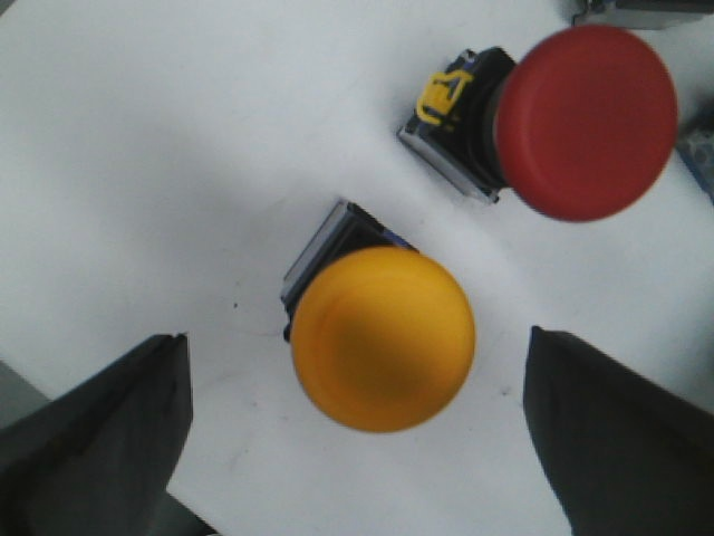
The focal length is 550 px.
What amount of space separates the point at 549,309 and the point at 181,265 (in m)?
0.13

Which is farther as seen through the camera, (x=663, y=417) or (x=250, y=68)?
(x=250, y=68)

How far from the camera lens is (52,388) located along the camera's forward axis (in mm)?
178

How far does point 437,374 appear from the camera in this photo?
113 millimetres

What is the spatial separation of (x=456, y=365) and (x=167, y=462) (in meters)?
0.06

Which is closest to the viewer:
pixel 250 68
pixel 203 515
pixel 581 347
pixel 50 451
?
pixel 50 451

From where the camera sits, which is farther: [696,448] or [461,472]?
[461,472]

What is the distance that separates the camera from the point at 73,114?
0.17 m

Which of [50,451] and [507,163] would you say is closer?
[50,451]

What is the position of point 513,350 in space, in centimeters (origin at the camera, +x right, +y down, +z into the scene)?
(5.6, 3.9, 19.8)

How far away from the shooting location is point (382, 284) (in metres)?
0.11

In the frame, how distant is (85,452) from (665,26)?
0.20m

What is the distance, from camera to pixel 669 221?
199mm

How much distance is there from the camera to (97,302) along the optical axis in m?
0.17

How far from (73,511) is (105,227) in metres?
0.12

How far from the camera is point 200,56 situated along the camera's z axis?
0.17 metres

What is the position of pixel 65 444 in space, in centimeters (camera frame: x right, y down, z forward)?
(-3.7, 2.5, 6.9)

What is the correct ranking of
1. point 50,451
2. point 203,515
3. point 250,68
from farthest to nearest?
point 203,515
point 250,68
point 50,451

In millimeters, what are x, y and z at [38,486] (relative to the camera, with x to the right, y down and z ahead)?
(-35, 27, 60)

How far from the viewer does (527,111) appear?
10.7 centimetres

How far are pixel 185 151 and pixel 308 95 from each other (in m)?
0.04

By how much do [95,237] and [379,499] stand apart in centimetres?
13.4

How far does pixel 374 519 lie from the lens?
0.659 feet
